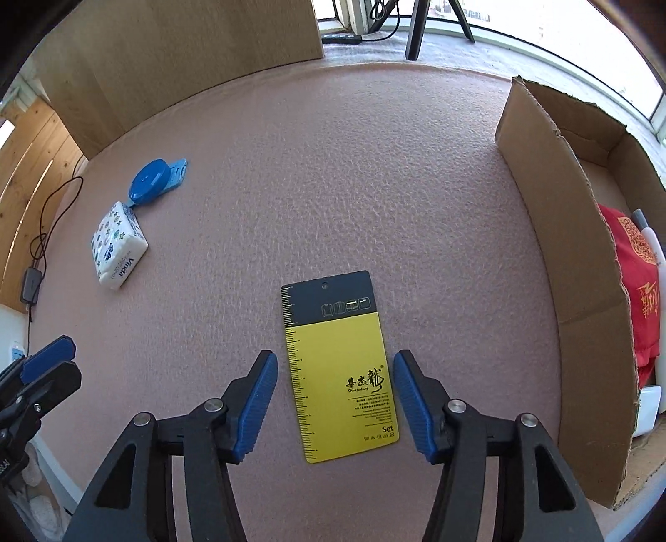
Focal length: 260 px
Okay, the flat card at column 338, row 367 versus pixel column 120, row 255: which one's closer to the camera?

The flat card at column 338, row 367, I think.

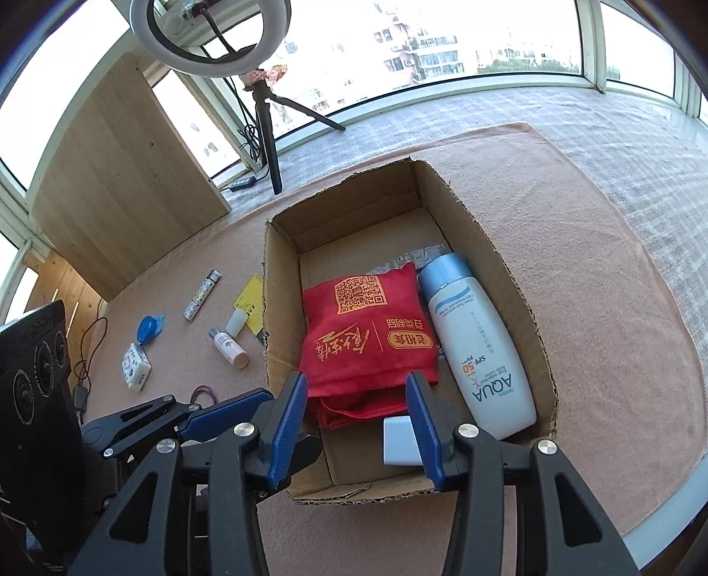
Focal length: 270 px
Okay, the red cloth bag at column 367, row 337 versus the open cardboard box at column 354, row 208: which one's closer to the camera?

The red cloth bag, I think.

